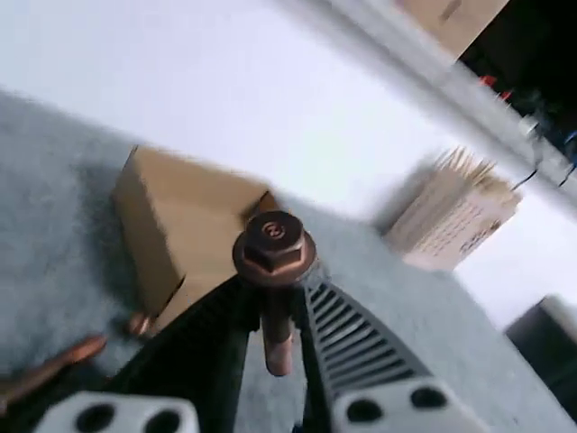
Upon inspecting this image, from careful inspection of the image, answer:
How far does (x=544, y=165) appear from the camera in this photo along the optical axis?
702mm

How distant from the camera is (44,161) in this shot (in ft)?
1.11

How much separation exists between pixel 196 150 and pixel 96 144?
121 millimetres

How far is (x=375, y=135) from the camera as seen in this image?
0.57 metres

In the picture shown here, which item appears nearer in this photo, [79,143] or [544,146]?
[79,143]

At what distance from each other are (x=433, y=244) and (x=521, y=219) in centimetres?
26.6

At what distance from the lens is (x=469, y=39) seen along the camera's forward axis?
1.797ft

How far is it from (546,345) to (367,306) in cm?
83.7

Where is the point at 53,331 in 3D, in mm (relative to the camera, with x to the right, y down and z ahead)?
(-132, 64, 229)

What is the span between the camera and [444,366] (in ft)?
1.51

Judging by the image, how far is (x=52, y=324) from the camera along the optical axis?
23.2 cm

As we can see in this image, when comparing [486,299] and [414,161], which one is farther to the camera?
[486,299]

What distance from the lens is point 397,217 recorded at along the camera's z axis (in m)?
0.70

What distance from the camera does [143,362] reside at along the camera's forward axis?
91 mm

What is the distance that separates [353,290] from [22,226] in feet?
1.10

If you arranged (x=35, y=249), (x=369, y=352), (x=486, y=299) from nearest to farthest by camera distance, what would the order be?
(x=369, y=352)
(x=35, y=249)
(x=486, y=299)

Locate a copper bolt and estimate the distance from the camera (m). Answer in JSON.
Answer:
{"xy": [275, 250], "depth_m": 0.111}

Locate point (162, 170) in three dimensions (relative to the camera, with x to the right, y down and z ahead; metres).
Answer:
(-0.114, -0.042, 0.369)
